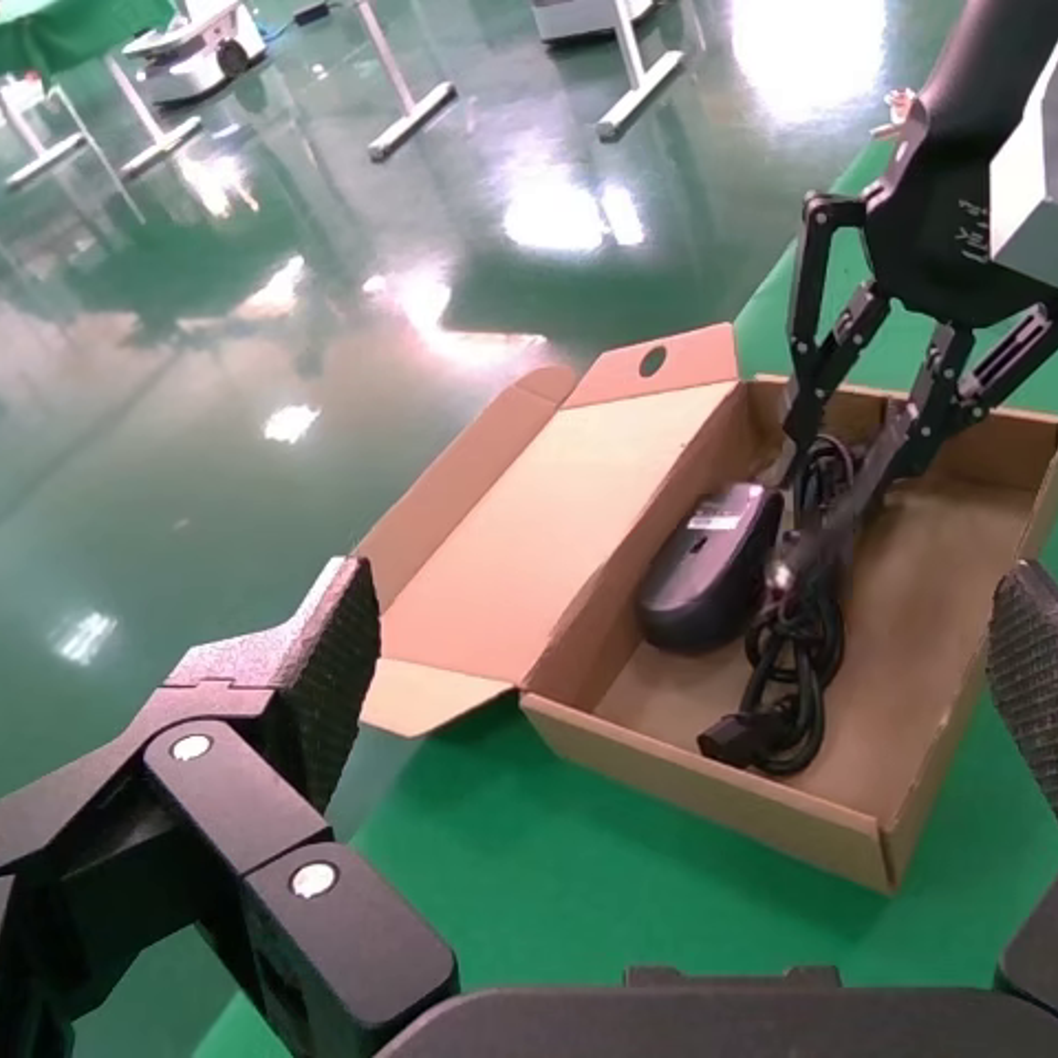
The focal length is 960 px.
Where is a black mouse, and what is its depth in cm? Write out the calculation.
Pixel: (702, 578)
Opposite edges: (669, 651), (753, 483)
Size in pixels = √((753 - 669)² + (651 - 483)²) = 188 px
True size ≈ 10.3 cm
Depth = focal length × true size / size in pixels = 960 × 10.3 / 188 = 52.6 cm
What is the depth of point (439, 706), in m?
0.480
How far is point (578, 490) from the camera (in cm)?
59.8
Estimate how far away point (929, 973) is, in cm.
36.7
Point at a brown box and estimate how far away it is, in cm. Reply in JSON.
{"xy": [746, 785], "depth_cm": 38.9}
